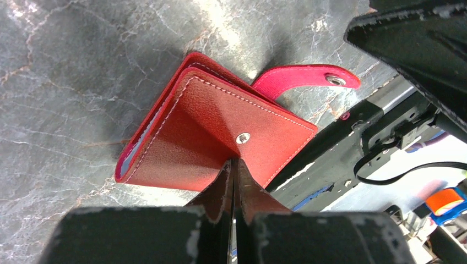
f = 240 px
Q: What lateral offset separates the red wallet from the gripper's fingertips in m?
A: left 0.008 meters
